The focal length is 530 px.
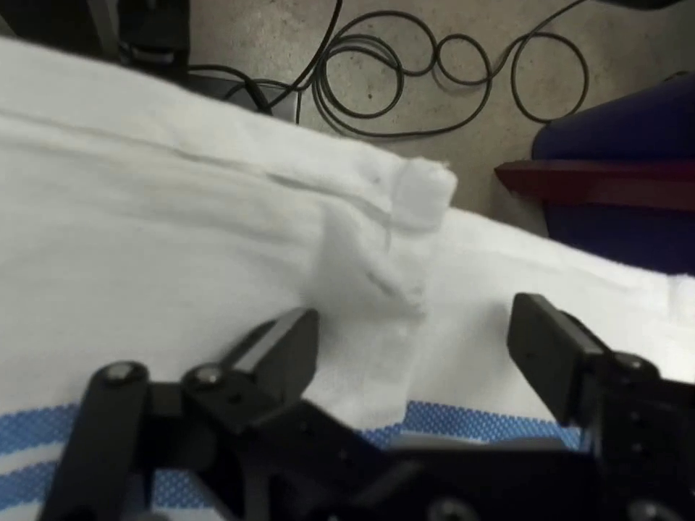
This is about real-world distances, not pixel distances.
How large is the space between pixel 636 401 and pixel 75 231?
0.438ft

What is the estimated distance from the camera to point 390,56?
2.775 feet

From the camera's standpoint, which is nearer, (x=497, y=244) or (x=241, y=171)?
(x=241, y=171)

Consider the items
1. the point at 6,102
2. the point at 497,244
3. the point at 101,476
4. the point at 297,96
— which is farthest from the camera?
the point at 297,96

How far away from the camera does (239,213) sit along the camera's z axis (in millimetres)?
146

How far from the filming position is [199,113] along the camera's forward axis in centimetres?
14.4

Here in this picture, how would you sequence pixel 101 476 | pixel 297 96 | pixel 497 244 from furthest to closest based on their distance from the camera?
pixel 297 96, pixel 497 244, pixel 101 476

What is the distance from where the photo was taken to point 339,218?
0.154 meters

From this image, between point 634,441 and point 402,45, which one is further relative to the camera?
point 402,45

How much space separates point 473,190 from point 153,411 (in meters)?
0.846

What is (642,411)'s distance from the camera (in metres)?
0.102

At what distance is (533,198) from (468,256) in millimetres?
821

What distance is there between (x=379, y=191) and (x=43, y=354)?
102mm

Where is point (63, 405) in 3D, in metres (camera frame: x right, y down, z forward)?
(-0.073, 0.038, 0.132)

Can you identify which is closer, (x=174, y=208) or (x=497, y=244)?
(x=174, y=208)

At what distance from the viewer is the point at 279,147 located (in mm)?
151

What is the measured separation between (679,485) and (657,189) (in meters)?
0.656

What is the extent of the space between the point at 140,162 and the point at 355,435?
9.0 cm

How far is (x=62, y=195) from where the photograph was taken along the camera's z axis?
131mm

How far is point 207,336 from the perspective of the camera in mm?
147

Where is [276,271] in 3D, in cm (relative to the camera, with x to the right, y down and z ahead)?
(-2.1, 0.3, 15.3)

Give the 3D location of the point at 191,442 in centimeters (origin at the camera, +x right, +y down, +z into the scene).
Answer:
(-3.4, 3.9, 11.2)

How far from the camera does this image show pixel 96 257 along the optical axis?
136mm
